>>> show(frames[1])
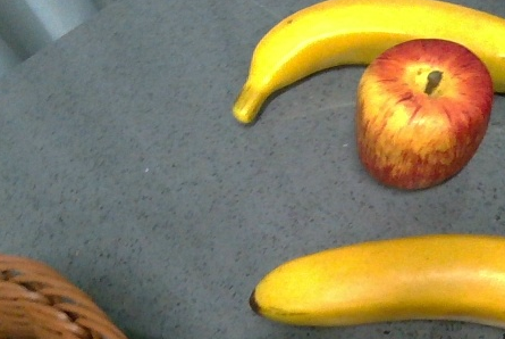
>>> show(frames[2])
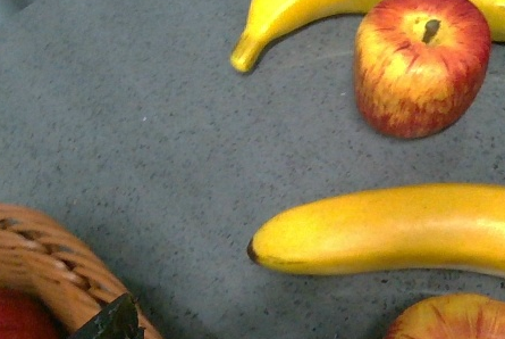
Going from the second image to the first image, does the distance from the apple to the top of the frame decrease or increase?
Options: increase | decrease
increase
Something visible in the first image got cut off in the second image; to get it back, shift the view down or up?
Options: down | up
up
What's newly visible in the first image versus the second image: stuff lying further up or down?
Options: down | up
up
